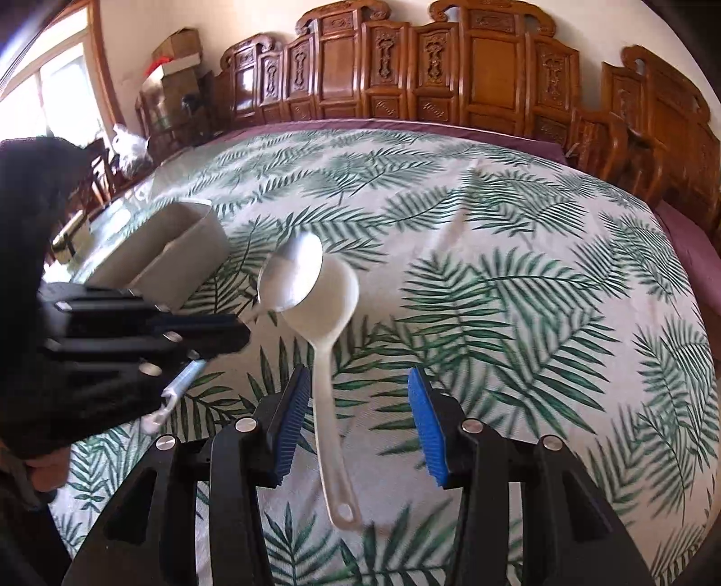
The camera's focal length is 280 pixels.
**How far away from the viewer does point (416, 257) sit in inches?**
about 8.7 inches

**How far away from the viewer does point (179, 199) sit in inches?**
about 16.3 inches

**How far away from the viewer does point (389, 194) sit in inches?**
about 11.7 inches

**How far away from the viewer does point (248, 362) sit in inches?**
about 6.9 inches

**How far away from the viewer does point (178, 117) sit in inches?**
about 48.4 inches

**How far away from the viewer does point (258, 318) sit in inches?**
about 7.8 inches

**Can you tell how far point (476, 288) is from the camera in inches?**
about 7.6 inches

